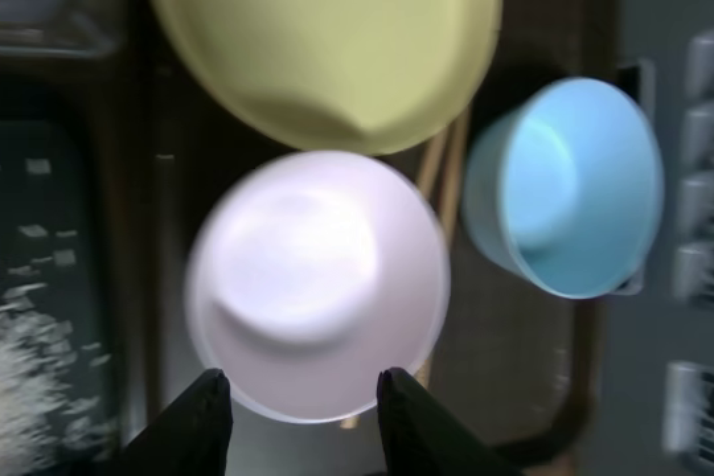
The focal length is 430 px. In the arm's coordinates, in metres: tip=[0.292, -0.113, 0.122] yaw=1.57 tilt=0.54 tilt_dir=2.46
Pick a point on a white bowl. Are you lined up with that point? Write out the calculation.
White bowl: pixel (319, 282)
Spot straight below the gripper: (212, 298)
Error right in the picture ≈ 0.059 m
Error up in the picture ≈ 0.004 m
Picture right, in the arm's axes = (cos(yaw), sin(yaw)) = (cos(1.57), sin(1.57)) = (0.001, 1.000)
Picture up, in the arm's axes = (-sin(yaw), cos(yaw)) = (-1.000, 0.001)
Move = error right × picture right + error up × picture up = 0.059 × (0.001, 1.000) + 0.004 × (-1.000, 0.001) = (-0.004, 0.059) m
Goal = tip + move = (0.292, -0.113) + (-0.004, 0.059) = (0.288, -0.054) m
Length of the move = √((-0.004)² + 0.059²) = 0.059 m
Lined up (within 0.02 m)? 0.059 ≥ 0.02, so no
